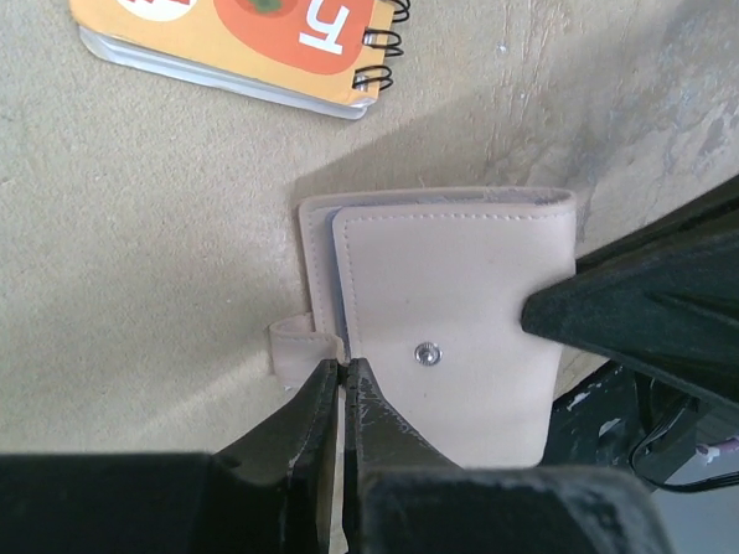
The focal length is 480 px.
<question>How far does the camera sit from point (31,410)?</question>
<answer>13.8 centimetres</answer>
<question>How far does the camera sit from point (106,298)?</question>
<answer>13.8 centimetres</answer>
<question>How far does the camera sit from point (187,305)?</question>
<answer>15.0 centimetres</answer>
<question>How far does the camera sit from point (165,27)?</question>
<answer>11.8 centimetres</answer>
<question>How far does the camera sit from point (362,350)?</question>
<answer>16.5 centimetres</answer>
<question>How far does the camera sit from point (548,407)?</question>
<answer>17.6 centimetres</answer>
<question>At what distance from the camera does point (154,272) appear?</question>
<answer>14.2 centimetres</answer>
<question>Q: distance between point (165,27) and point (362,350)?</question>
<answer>10.9 centimetres</answer>
